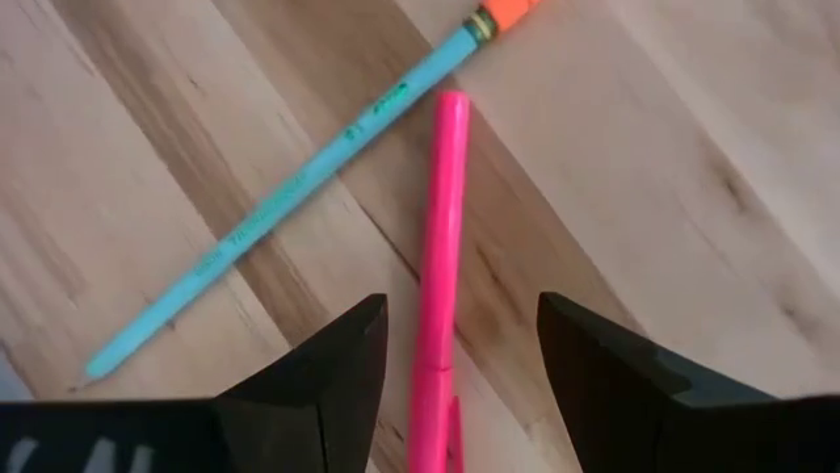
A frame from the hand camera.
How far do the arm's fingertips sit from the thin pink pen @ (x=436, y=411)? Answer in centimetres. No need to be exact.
3cm
